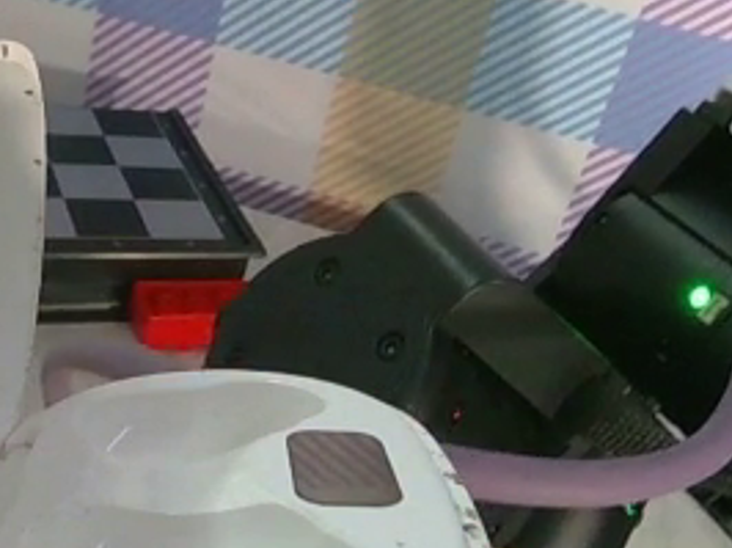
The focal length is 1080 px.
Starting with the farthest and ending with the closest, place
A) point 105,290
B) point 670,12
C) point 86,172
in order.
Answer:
point 670,12 → point 86,172 → point 105,290

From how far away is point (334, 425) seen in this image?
0.300 ft

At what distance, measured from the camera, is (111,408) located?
0.09 metres

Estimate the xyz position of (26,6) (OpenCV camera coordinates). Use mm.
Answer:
(-242, -191, 740)

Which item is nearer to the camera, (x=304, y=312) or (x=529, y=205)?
(x=304, y=312)

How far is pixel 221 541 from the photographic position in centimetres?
7.5

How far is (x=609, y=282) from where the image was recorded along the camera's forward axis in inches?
11.10

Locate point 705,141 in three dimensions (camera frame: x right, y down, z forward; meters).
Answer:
(0.084, -0.033, 0.282)

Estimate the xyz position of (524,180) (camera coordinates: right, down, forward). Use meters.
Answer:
(0.106, -0.065, 0.760)

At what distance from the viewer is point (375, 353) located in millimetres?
216

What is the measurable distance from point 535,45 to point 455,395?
0.54 metres

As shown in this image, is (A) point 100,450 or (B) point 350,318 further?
(B) point 350,318

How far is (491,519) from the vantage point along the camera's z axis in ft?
0.76

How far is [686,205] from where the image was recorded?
279 millimetres

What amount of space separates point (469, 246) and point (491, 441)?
39mm

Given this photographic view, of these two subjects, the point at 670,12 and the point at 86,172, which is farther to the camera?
the point at 670,12

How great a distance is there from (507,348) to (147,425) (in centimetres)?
13.6

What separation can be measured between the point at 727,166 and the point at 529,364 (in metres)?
0.09

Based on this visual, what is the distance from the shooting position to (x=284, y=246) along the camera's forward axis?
0.68 metres

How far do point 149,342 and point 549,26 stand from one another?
0.34 meters

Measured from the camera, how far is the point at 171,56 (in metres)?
0.75

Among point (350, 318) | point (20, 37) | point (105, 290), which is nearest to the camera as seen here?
point (350, 318)

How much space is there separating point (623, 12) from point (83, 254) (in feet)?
1.25
